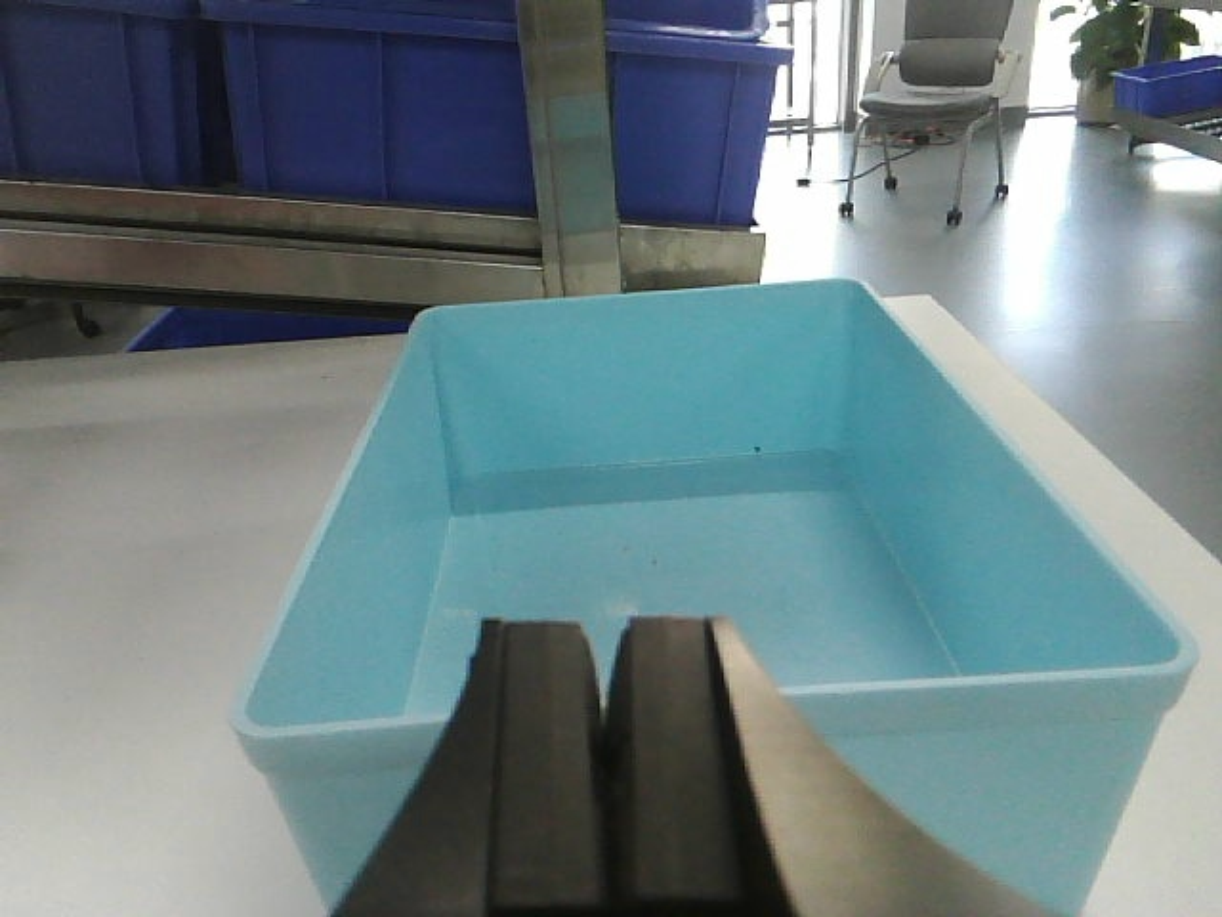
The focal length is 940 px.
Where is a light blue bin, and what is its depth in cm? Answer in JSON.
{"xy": [799, 459], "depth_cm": 54.1}
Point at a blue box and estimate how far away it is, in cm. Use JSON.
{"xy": [358, 104], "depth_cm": 77.5}
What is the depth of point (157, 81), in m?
0.755
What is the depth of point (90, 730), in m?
0.388
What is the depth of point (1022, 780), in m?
0.255
